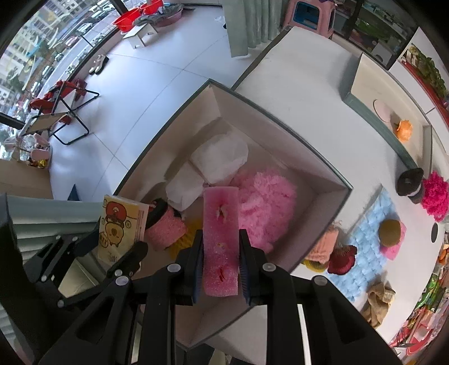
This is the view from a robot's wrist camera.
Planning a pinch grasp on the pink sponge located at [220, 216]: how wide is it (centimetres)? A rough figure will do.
2 centimetres.
